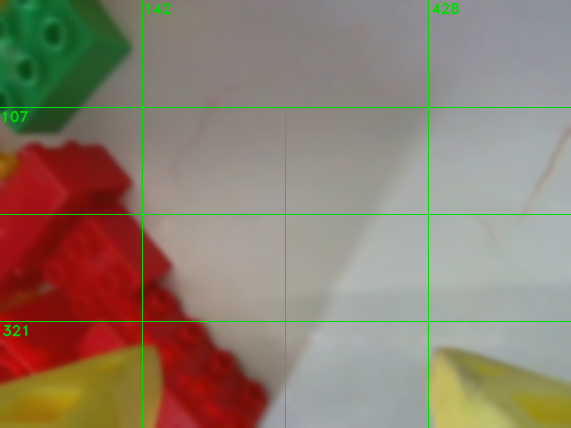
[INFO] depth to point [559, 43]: 0.107 m.
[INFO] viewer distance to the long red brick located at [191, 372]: 0.141 m.
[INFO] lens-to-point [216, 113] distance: 0.141 m.
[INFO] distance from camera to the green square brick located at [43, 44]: 0.132 m.
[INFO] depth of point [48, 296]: 0.151 m.
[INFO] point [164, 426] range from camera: 0.133 m.
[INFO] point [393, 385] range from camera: 0.140 m.
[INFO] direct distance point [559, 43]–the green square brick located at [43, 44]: 0.150 m.
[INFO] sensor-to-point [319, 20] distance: 0.125 m.
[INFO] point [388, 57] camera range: 0.121 m.
